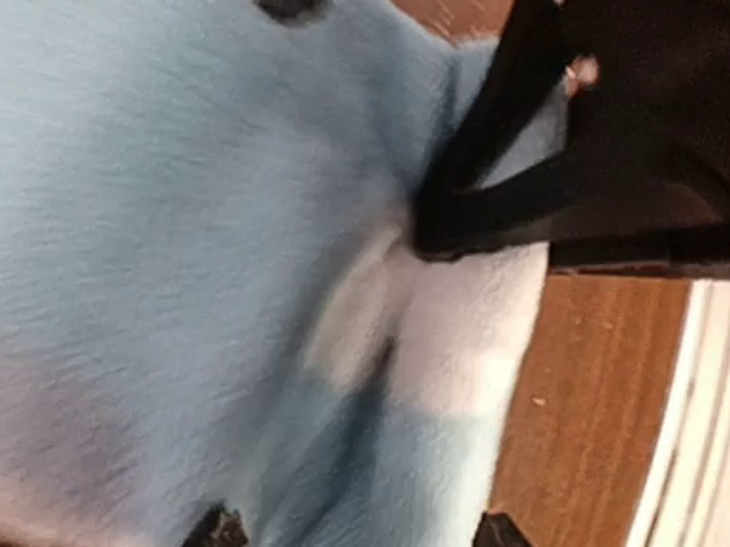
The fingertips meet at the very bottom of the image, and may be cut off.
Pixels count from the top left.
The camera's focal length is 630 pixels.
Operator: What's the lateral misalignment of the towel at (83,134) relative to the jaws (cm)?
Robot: 4.9 centimetres to the left to line up with the towel at (83,134).
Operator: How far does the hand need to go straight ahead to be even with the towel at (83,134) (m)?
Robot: The towel at (83,134) is 0.040 metres ahead.
